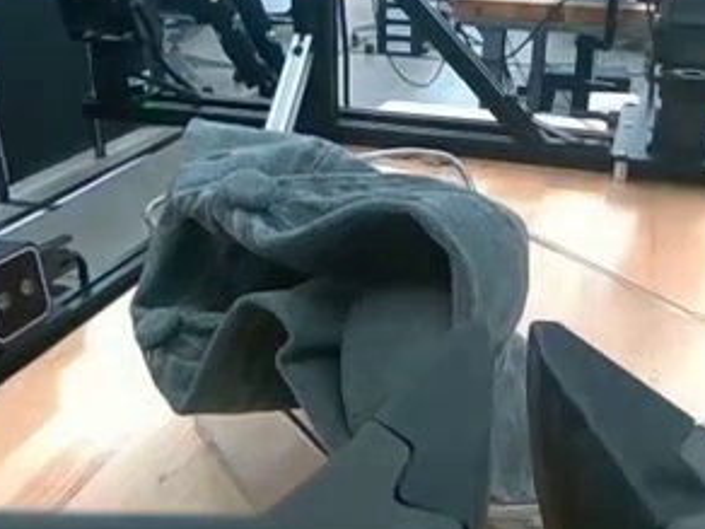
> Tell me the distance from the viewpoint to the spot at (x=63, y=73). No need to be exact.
3.54 metres
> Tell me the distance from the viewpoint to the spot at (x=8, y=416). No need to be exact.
0.40 metres
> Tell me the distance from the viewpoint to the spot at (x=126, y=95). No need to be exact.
0.95 metres
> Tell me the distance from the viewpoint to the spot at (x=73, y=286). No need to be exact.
0.51 metres
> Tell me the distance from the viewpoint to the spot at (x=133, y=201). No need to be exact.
3.50 metres
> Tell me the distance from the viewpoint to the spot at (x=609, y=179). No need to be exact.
0.75 metres
